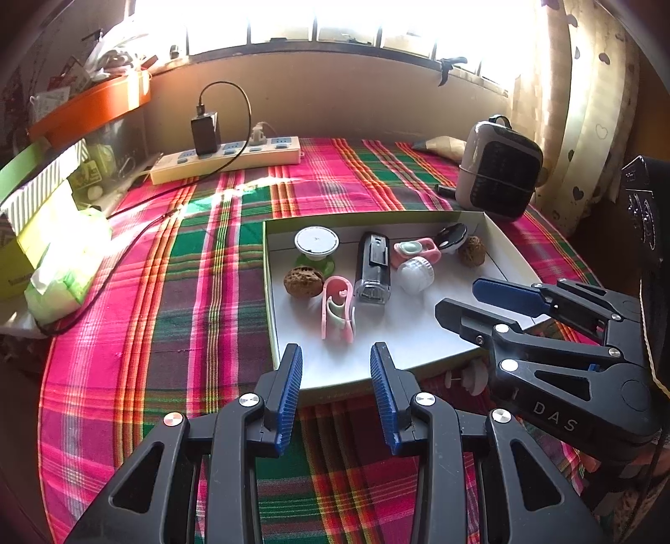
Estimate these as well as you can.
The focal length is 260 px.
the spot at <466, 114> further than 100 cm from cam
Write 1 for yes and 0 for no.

0

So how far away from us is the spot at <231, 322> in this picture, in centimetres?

18.3 cm.

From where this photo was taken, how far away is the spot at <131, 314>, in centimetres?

17.6 cm.

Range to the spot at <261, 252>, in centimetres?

23.3 cm.

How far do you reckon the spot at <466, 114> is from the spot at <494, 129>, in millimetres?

396 mm.

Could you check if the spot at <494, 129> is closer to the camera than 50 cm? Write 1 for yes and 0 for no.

1

